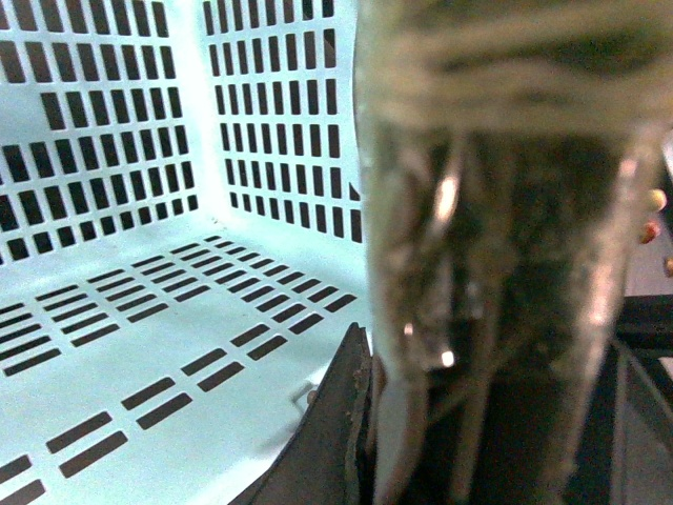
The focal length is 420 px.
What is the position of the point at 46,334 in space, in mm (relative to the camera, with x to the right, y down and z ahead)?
(-174, 46, 250)

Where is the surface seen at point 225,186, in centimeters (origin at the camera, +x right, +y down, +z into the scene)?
(-9.6, -6.2, 36.3)

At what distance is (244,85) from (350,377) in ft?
0.91

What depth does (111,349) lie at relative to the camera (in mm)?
238

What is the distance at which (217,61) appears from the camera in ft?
1.02

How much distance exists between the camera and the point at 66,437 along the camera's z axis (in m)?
0.18

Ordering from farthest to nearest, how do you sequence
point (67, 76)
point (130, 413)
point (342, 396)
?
point (67, 76)
point (130, 413)
point (342, 396)

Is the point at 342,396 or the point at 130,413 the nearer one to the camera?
the point at 342,396

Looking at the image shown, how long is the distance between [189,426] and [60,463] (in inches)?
2.00

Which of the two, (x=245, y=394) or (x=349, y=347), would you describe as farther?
(x=245, y=394)

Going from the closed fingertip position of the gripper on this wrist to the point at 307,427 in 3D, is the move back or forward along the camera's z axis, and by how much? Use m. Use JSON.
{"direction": "back", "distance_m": 0.031}

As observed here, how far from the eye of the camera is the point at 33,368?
224mm

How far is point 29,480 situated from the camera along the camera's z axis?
0.16 metres

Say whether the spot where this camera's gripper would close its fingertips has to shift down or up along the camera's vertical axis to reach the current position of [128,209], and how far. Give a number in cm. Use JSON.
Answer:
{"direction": "up", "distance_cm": 5.8}

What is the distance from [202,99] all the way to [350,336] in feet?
0.98

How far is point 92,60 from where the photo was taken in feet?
0.93

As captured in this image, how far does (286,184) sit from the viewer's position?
318 millimetres

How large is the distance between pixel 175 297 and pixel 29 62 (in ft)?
0.57

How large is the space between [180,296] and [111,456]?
0.13 meters

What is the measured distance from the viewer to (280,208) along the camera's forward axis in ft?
1.09

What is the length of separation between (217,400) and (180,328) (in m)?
0.07

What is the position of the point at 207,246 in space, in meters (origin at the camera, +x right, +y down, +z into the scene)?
(-0.106, -0.010, 0.346)

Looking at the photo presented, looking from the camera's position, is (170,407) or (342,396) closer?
(342,396)

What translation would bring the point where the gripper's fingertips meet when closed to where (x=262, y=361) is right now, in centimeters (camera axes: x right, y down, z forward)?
(-4.8, 3.3, 12.1)

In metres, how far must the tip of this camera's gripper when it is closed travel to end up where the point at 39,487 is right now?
0.15

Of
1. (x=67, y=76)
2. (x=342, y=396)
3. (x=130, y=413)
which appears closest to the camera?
(x=342, y=396)

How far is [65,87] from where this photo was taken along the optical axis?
27.8 centimetres
